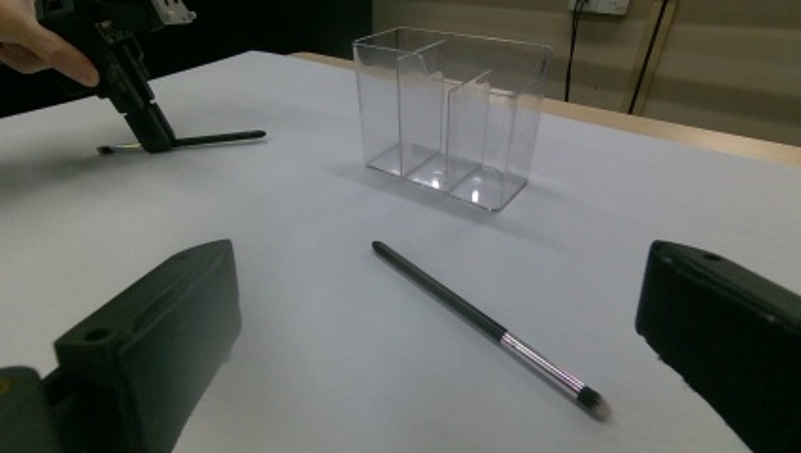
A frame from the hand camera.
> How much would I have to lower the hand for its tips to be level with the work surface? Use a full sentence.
The tool tip's height over the work surface is 3.8 inches.
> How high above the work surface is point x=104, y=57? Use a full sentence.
Point x=104, y=57 is 3.5 inches above the work surface.
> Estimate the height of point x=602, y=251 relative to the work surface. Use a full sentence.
Relative to the work surface, the height of point x=602, y=251 is 0.0 inches.
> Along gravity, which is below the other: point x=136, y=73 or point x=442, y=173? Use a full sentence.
The one that's lower is point x=442, y=173.
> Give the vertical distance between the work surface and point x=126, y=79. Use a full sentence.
Relative to the work surface, the height of point x=126, y=79 is 2.7 inches.
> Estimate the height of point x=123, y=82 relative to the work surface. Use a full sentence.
Measured up from the work surface, point x=123, y=82 is at 2.7 inches.
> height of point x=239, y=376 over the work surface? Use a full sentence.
Point x=239, y=376 is 0.0 inches above the work surface.
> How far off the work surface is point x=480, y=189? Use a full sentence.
Point x=480, y=189 is 0.6 inches above the work surface.
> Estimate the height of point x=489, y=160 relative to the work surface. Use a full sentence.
Measured up from the work surface, point x=489, y=160 is at 1.6 inches.
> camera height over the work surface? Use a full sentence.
The lens's height over the work surface is 6.7 inches.
